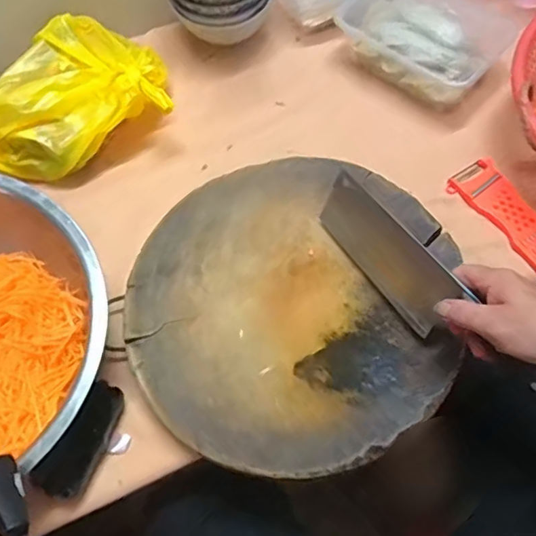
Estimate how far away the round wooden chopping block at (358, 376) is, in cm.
59.1
